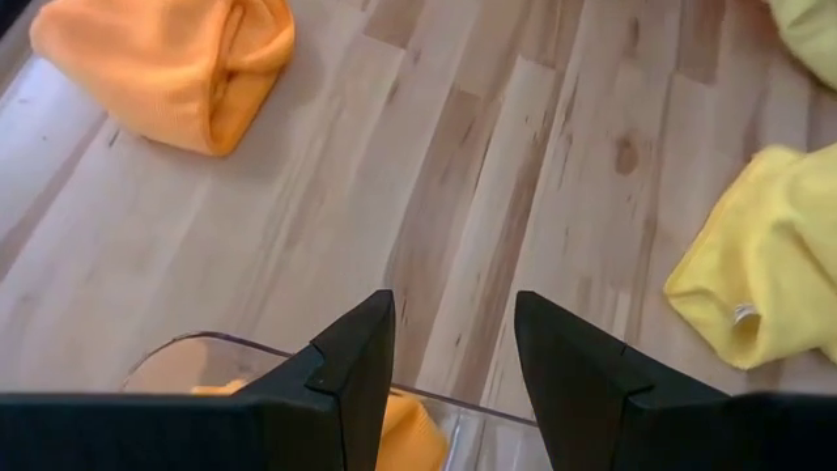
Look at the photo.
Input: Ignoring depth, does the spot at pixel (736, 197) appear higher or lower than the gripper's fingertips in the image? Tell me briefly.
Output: In the image, the spot at pixel (736, 197) appears higher than the gripper's fingertips.
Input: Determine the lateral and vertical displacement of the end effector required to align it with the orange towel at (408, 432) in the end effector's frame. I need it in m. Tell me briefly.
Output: You'd go 0.018 m to the left and 0.129 m down.
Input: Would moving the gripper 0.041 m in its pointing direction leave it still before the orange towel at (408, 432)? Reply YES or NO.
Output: YES
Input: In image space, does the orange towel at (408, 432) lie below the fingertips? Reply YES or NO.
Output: YES.
